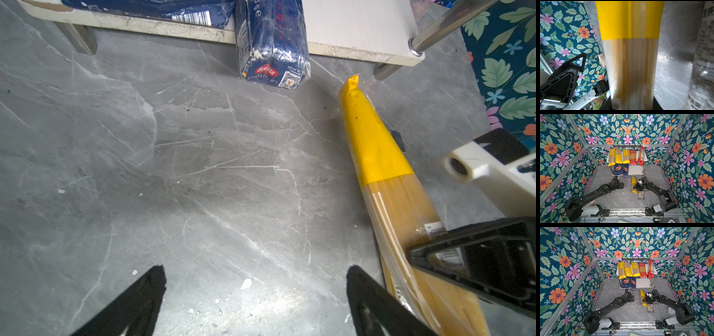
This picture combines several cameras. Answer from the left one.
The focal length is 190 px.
**Q: in the gripper frame, how should the end effector translate to align with the dark blue Barilla bag near (271,49)?**
1.4 cm right and 10.2 cm up to line up with the dark blue Barilla bag near (271,49).

**What's the remaining forward stroke to the dark blue Barilla bag near (271,49)?**
12.9 cm ahead.

